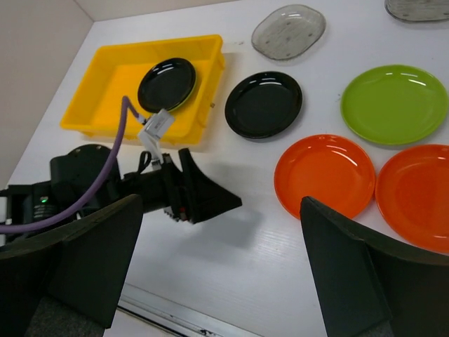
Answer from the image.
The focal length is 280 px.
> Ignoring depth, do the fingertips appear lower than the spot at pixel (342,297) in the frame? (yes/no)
No
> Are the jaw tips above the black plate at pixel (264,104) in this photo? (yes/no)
No
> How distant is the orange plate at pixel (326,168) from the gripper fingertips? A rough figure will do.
Approximately 34 cm
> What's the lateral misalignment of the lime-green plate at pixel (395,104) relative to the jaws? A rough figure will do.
27 cm right
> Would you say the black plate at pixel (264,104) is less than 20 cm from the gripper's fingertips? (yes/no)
No
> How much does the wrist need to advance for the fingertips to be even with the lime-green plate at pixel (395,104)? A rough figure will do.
Approximately 29 cm
